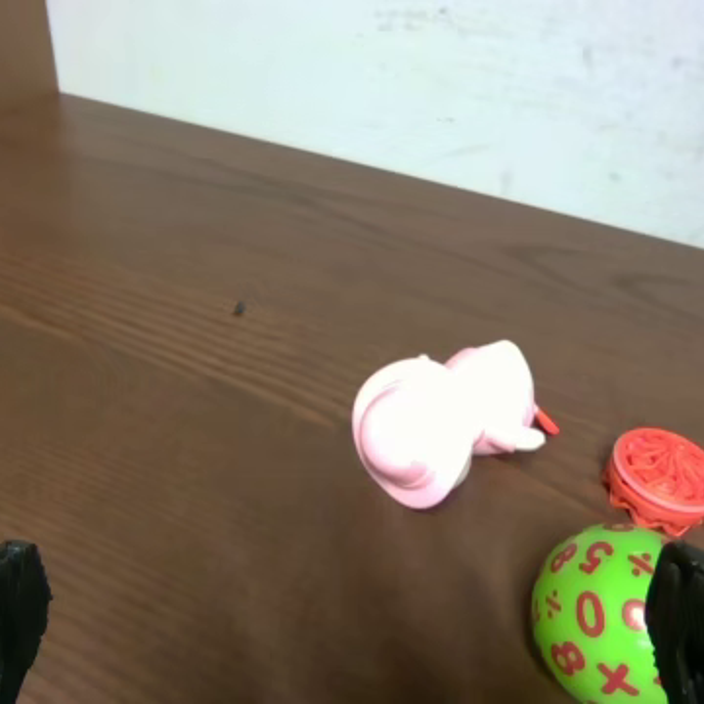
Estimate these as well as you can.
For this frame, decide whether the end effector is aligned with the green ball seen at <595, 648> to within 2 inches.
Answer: Nope
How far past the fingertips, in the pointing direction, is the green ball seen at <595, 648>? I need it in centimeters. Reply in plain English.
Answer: The fingertips would come level with the green ball seen at <595, 648> after a forward move of 7.2 centimeters.
